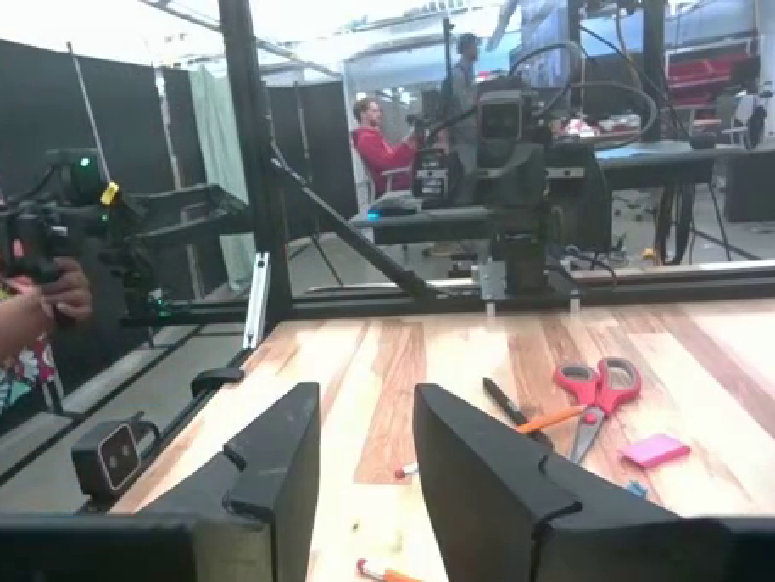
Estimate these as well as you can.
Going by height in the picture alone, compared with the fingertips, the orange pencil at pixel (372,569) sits lower.
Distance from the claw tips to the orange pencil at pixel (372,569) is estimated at 26.4 cm.
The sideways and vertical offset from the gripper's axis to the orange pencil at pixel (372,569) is 2.3 cm right and 20.9 cm down.
